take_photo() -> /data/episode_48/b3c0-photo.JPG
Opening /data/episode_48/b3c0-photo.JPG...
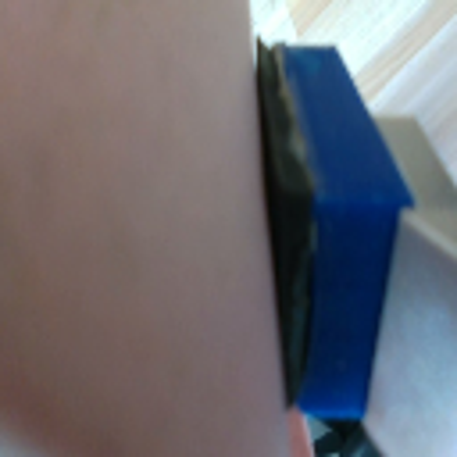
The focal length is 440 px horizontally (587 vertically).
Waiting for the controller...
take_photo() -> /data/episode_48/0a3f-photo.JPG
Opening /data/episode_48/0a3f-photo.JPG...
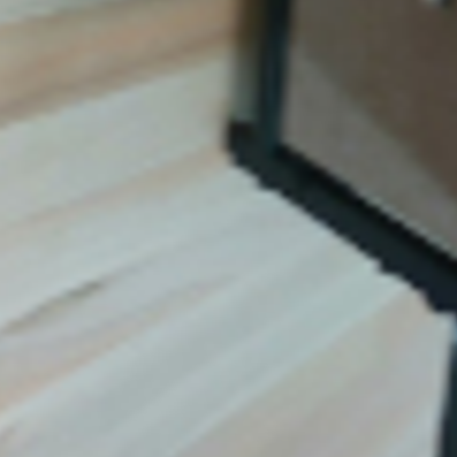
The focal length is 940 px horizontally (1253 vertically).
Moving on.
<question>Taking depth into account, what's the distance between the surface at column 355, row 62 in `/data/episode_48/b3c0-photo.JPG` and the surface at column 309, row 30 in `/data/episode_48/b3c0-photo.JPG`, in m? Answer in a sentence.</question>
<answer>I'd say 0.064 metres.</answer>
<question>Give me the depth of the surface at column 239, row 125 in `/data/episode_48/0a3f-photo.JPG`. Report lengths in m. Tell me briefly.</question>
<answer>0.528 metres or so.</answer>
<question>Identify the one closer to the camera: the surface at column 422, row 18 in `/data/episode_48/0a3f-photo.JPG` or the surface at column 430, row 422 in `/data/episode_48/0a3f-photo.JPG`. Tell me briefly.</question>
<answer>Closer: the surface at column 422, row 18 in `/data/episode_48/0a3f-photo.JPG`</answer>
